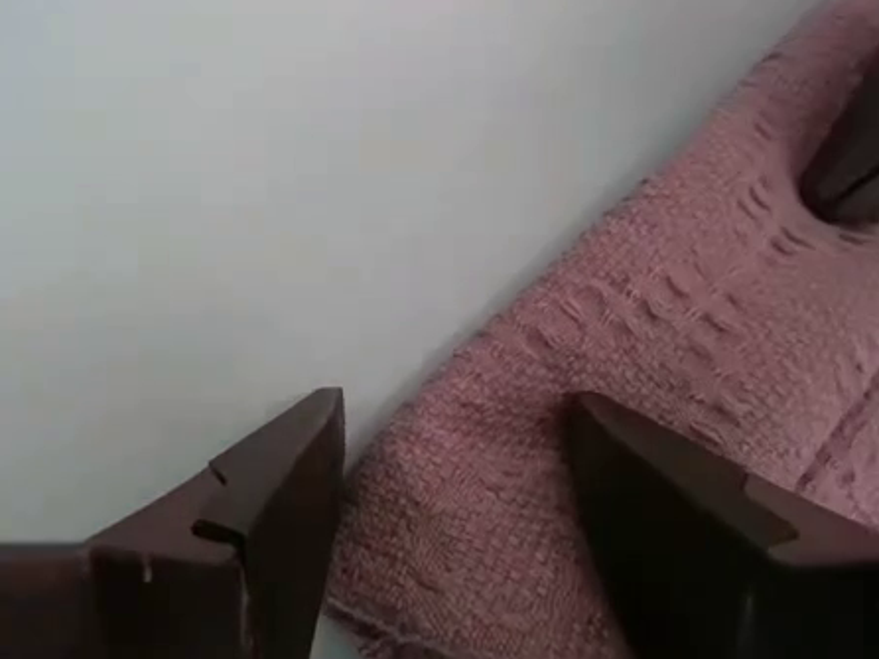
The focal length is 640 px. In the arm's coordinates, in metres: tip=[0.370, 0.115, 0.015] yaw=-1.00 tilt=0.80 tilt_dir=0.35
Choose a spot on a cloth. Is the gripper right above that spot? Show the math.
Cloth: pixel (509, 474)
Going straight down, the gripper lands at: (441, 425)
Offset right in the picture ~ 0.012 m
Offset up in the picture ~ -0.008 m
Picture right, in the arm's axes = (cos(yaw), sin(yaw)) = (cos(-1.00), sin(-1.00)) = (0.540, -0.841)
Picture up, in the arm's axes = (-sin(yaw), cos(yaw)) = (0.841, 0.540)
Move = offset right * picture right + offset up * picture up = 0.012 * (0.540, -0.841) + (-0.008) * (0.841, 0.540) = (0.000, -0.014) m
New position = tip + move = (0.370, 0.115) + (0.000, -0.014) = (0.370, 0.101) m
Distance to move = sqrt(0.000**2 + (-0.014)**2) = 0.014 m
Lined up (within 0.02 m)? 0.014 < 0.02, so yes
